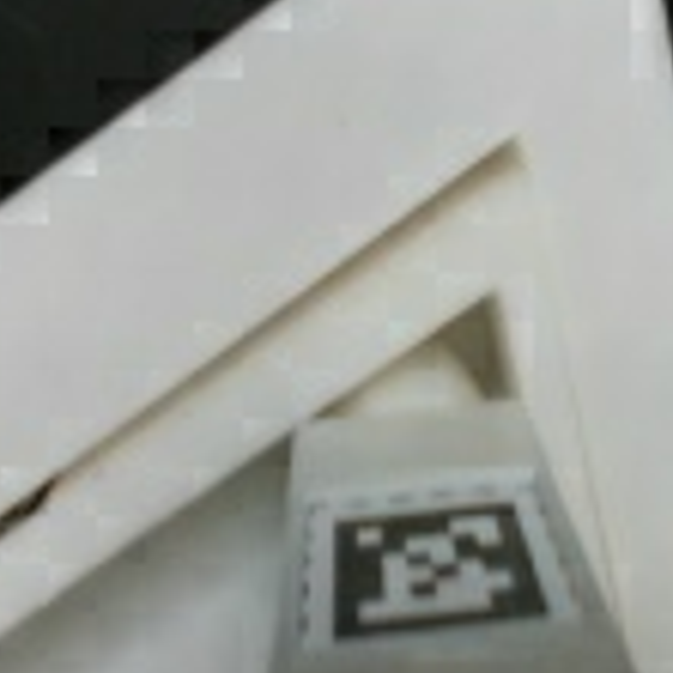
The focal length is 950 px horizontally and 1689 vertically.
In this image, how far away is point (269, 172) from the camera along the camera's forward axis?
0.404ft

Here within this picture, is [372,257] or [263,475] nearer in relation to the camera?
[372,257]

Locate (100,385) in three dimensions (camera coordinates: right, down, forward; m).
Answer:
(-0.031, 0.004, 0.127)

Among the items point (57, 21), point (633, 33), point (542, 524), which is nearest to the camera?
point (542, 524)

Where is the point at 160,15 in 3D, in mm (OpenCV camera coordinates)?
(-27, -27, 149)

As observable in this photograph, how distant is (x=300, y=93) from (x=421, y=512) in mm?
41

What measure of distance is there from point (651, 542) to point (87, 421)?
7.6 centimetres

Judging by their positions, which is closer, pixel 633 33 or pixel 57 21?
pixel 633 33

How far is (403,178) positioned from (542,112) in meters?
0.02

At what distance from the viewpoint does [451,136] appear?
122 mm

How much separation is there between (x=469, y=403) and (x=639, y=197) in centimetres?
2.8

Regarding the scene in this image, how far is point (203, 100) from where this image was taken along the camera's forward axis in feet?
0.40

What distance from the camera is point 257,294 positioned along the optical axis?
0.12 m

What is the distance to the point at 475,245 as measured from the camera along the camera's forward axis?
12.3 cm

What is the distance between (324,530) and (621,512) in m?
0.05

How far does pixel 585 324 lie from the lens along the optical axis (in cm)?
12.4

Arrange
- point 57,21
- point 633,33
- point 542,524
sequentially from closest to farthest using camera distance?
point 542,524 → point 633,33 → point 57,21

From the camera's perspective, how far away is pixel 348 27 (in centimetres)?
12.1

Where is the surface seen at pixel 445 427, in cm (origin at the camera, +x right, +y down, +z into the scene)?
(1.5, 0.7, 12.8)

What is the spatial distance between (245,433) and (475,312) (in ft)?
0.11

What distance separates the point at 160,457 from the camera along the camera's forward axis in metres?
0.13

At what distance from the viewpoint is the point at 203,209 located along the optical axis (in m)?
0.12

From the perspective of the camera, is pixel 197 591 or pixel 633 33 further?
pixel 197 591
